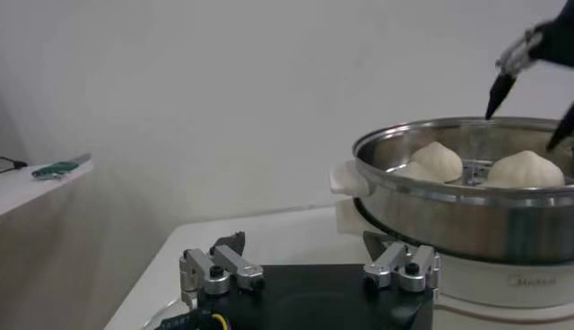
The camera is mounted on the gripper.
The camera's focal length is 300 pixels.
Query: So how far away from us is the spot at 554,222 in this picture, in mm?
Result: Roughly 238 mm.
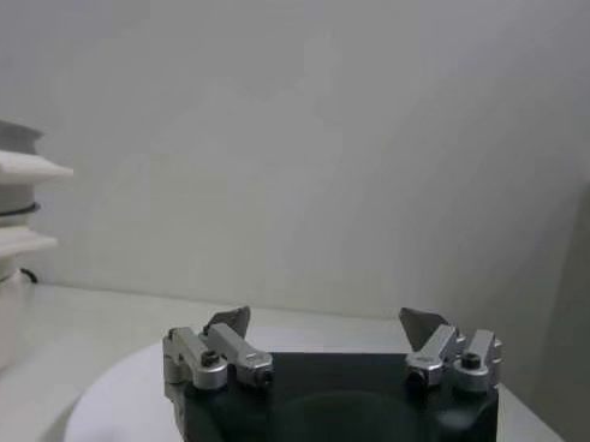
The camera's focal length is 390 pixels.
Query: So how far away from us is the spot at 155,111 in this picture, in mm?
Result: Roughly 601 mm.
